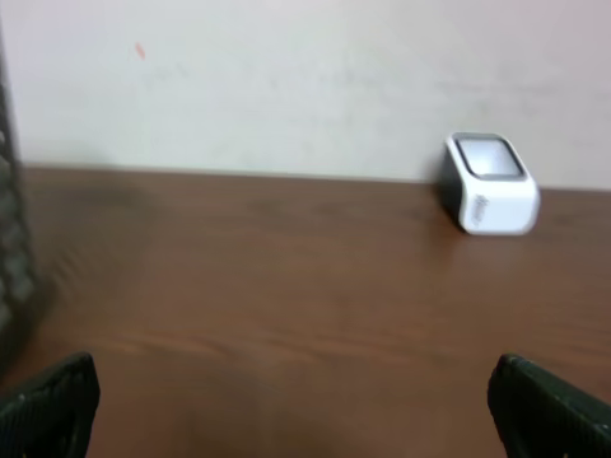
Which lies at a shorter distance from the camera: the spot at (99, 284) or the spot at (344, 66)? Tell me briefly. Answer: It's the spot at (99, 284).
Straight-line distance, the spot at (530, 132) to the spot at (99, 284)? Tell me briefly. Answer: 585 mm or so.
What's the front-to-back distance from the spot at (60, 387) to the spot at (530, 132), relative to the camera? Tell me briefly. Answer: Around 516 mm deeper.
Estimate how far from the lens the spot at (238, 38) is. Tell me briefly. Answer: It's about 529 mm away.
How far off is the spot at (344, 66) from the spot at (60, 387)? Tell me briefly. Answer: roughly 539 mm
How distant is the spot at (238, 38) from the spot at (597, 302)? Tell me briefly. Answer: Approximately 500 mm.
What's the depth of the spot at (418, 94) in this frame? Tell me briefly. Answer: 567 mm, roughly.
Estimate how far from the lens the spot at (597, 302) is. Tell me briefly. Answer: The depth is 405 mm.
